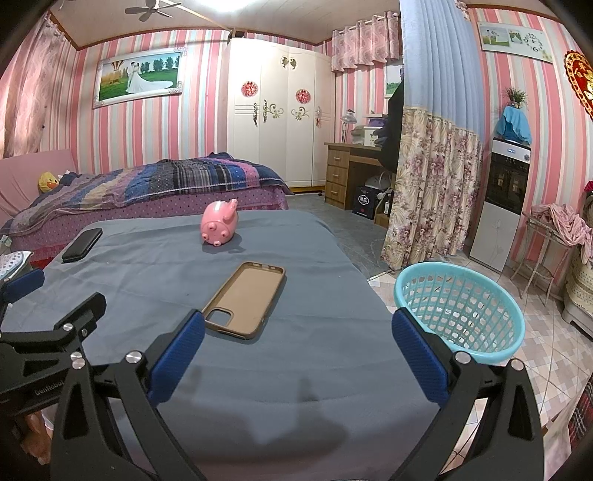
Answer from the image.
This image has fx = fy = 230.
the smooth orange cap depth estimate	No smooth orange cap in view.
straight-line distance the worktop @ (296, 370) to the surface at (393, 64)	3.06 m.
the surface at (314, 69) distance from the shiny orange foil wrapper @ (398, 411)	Not in frame.
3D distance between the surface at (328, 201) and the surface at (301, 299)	2.53 m.
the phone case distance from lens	0.30 m.
